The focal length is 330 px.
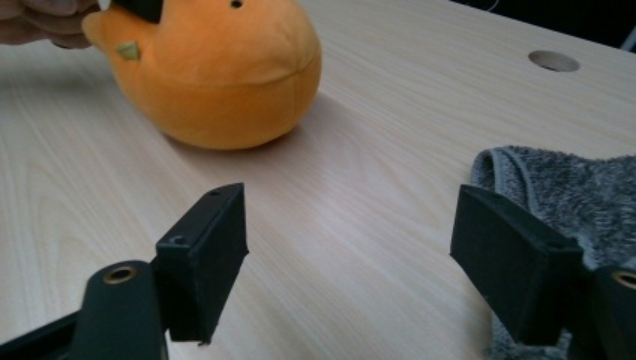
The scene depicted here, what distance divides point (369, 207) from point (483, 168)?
0.251 ft

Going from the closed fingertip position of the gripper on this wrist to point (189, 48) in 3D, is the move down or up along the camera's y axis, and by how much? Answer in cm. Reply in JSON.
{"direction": "up", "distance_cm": 7.9}

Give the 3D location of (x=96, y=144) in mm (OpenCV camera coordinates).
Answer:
(-168, -27, 247)

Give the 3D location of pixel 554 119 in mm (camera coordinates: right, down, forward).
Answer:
(198, -51, 271)

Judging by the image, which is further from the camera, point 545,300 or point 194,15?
point 194,15

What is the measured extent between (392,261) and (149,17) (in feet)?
0.653

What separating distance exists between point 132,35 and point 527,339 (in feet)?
0.770

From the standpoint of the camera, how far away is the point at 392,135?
0.838 feet

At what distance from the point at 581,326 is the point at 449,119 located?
0.755 feet

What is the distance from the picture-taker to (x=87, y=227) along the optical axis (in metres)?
0.195

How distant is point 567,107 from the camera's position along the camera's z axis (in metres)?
0.284

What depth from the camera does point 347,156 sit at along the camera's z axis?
23.9 cm

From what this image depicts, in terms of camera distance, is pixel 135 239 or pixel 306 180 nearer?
pixel 135 239

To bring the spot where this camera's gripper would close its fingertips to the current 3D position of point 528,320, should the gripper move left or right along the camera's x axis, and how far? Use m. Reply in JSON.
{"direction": "right", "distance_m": 0.037}

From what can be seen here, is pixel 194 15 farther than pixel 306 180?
No

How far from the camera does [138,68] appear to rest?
7.68 inches

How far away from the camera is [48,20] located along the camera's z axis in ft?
0.794

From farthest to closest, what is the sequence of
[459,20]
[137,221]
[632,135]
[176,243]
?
[459,20] → [632,135] → [137,221] → [176,243]

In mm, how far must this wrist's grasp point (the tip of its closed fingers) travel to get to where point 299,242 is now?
83

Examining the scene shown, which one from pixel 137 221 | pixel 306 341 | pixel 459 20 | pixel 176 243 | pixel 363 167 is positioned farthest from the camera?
pixel 459 20

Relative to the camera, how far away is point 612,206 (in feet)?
0.588

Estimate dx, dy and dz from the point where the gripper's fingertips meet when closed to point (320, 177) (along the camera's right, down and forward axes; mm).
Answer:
(-7, -8, 111)

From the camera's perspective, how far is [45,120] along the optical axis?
26.9cm

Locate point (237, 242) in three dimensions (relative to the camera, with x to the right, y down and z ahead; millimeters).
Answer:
(-23, 18, 92)

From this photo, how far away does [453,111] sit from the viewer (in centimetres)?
27.8

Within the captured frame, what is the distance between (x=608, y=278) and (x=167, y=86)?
205mm

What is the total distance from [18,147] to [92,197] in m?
0.094
